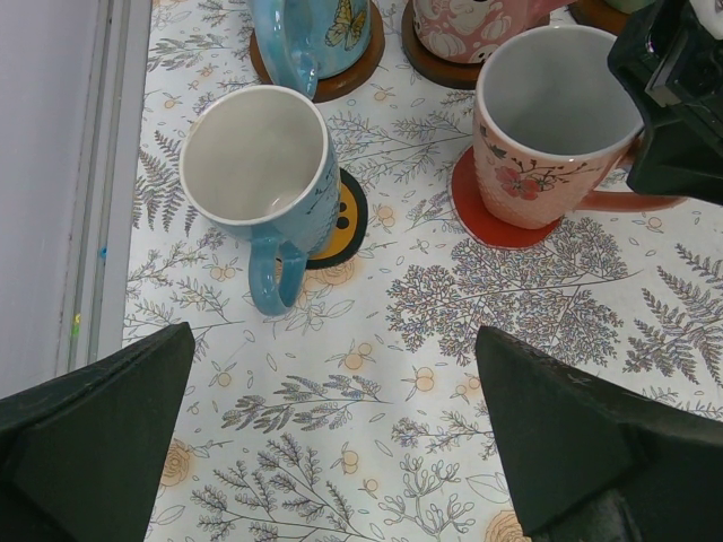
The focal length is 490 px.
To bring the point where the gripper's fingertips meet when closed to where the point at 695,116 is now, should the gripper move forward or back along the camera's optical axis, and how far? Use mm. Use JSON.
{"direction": "forward", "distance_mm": 19}

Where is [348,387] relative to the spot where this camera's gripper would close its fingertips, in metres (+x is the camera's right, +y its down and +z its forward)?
(0.000, 0.055, 0.165)

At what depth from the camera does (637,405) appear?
8.7 centimetres

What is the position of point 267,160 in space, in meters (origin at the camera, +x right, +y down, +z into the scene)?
(-0.063, -0.073, 0.319)

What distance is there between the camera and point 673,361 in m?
0.296

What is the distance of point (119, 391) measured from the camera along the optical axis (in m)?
0.097

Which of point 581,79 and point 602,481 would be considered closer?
point 602,481

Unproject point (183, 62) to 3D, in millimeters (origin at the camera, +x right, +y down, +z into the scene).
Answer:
(-153, -179, 411)

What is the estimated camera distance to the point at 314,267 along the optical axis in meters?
0.340

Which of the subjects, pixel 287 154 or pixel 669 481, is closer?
pixel 669 481

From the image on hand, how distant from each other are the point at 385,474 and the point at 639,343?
0.174 metres

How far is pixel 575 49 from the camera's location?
9.90 inches

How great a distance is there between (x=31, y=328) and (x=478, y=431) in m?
0.350

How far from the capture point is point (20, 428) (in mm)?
68

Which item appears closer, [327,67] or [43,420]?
[43,420]

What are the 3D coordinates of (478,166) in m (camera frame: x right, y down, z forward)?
(0.066, -0.059, 0.279)

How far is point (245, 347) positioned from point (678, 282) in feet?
0.923

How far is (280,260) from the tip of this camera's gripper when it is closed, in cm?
16.7

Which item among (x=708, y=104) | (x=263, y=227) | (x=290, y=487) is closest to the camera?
(x=708, y=104)

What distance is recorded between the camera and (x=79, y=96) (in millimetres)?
457

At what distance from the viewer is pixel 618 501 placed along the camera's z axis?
0.250ft

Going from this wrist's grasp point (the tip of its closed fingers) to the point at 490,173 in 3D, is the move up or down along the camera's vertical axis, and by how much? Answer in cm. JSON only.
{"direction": "up", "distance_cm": 7.3}

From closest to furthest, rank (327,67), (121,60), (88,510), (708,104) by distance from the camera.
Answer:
(88,510) → (708,104) → (327,67) → (121,60)

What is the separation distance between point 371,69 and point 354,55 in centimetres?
2.0

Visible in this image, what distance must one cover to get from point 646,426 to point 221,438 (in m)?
0.289

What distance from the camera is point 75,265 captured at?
1.347ft
